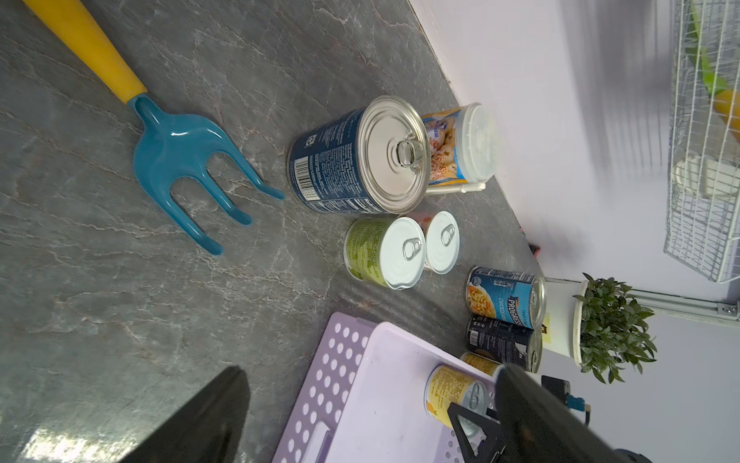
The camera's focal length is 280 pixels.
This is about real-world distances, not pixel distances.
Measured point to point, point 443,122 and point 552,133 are 0.370 meters apart.
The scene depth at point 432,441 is 0.461 meters.
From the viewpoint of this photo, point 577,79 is 0.410 meters away.
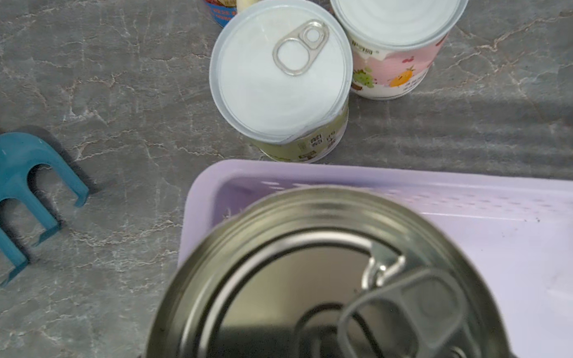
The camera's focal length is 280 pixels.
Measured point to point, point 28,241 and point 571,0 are 0.434 meters apart.
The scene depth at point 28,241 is 0.229 meters.
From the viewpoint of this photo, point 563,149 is 0.169 meters away.
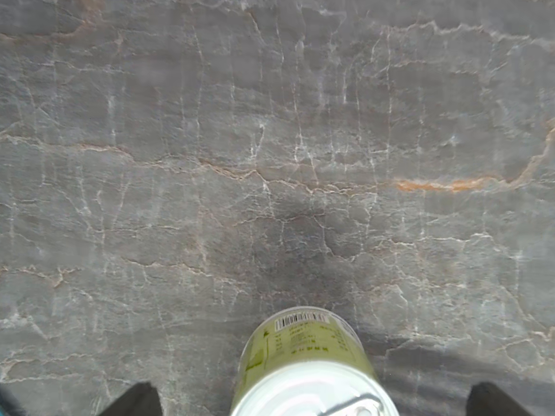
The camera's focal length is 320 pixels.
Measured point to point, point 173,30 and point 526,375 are 0.283 meters apart.
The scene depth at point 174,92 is 0.181 meters.
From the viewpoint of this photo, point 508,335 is 0.187 meters away.
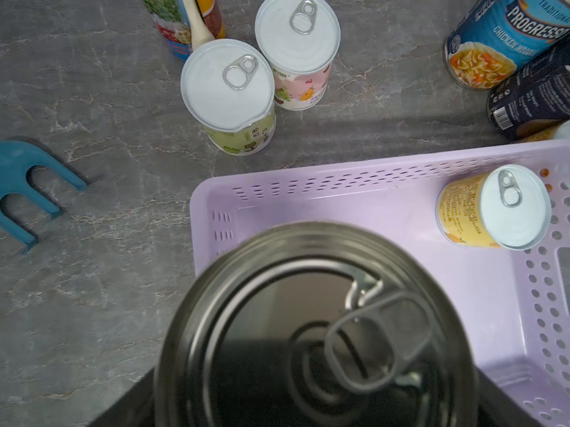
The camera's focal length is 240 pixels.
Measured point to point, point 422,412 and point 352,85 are 0.287 meters apart.
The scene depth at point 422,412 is 0.055 meters.
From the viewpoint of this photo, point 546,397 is 0.213 meters away.
